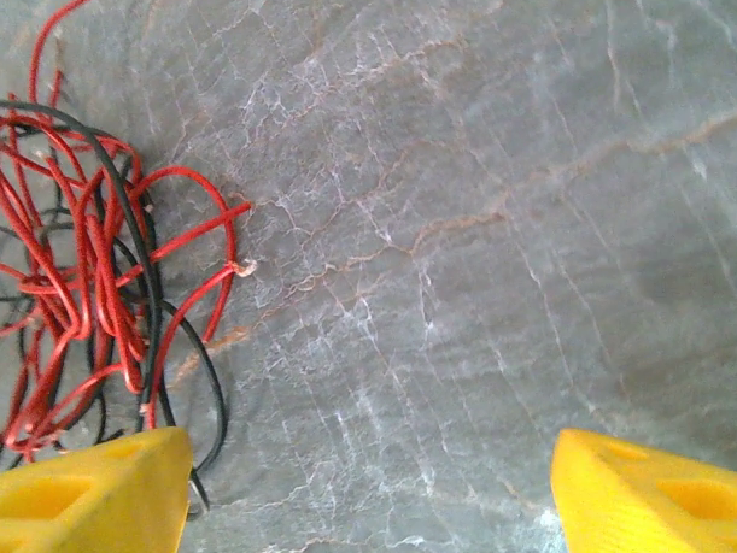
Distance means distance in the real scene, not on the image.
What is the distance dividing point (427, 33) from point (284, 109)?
6.1cm

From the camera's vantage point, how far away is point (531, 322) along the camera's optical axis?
12.5 cm

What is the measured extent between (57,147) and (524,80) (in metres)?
0.261

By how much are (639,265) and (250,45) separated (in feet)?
0.524

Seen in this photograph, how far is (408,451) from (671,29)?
0.131m

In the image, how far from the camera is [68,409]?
26.5 centimetres

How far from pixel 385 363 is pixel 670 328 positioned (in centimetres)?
7.9

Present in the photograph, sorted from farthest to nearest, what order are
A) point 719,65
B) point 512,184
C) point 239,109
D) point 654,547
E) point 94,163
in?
point 94,163 > point 239,109 > point 512,184 > point 719,65 > point 654,547

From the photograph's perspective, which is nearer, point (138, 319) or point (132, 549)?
point (132, 549)

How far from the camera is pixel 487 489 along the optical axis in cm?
13.2

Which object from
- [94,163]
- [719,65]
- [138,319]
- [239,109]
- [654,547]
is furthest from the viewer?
[94,163]

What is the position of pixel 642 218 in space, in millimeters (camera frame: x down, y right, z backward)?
(-14, 65, -110)

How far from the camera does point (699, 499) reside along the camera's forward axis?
71mm

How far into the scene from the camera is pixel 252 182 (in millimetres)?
184

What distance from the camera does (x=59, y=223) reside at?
0.268m

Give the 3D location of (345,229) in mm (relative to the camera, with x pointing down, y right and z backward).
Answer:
(-16, -8, -159)

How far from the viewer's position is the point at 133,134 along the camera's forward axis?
0.232 meters

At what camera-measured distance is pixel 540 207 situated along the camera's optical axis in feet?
0.404

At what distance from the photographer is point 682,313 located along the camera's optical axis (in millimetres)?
106

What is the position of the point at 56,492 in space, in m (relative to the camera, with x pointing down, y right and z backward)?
(0.033, -0.048, -0.072)

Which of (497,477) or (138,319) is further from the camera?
(138,319)

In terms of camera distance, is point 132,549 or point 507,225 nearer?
point 132,549

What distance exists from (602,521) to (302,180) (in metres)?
0.135
